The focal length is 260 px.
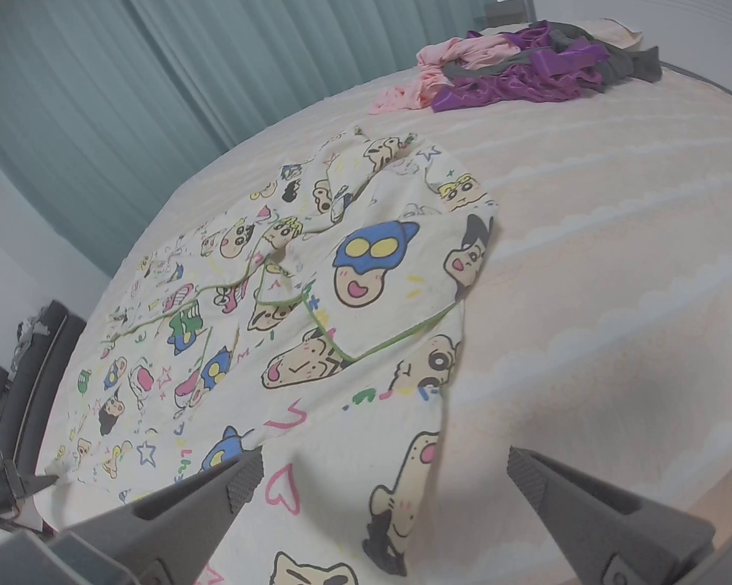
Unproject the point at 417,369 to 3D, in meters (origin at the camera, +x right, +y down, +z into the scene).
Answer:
(0.023, 0.035, 0.114)

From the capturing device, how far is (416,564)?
6.9cm

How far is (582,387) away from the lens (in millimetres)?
88

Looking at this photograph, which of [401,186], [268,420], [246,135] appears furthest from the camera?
[246,135]

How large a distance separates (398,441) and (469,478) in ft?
0.110

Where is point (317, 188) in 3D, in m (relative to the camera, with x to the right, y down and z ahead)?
(-0.052, -0.111, 0.271)

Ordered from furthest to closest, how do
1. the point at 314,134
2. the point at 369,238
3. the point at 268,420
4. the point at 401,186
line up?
the point at 314,134, the point at 401,186, the point at 369,238, the point at 268,420

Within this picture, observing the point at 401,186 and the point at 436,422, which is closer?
the point at 436,422

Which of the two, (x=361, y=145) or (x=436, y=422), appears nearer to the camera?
(x=436, y=422)

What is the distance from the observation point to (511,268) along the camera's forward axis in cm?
14.3

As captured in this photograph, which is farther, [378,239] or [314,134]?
[314,134]

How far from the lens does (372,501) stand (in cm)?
8.4

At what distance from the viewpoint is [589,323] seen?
103mm

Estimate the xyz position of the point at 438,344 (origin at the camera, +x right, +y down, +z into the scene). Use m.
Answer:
(0.036, 0.025, 0.124)

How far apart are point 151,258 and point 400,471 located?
2.059 feet

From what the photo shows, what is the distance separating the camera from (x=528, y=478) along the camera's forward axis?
2.47 inches

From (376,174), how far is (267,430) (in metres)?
0.226

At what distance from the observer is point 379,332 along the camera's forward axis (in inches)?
5.12

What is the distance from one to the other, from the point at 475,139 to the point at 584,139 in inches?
4.80

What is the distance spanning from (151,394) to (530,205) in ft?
1.169

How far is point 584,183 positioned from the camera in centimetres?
16.7

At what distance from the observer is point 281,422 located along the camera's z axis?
0.392ft

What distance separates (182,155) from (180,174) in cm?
12.7
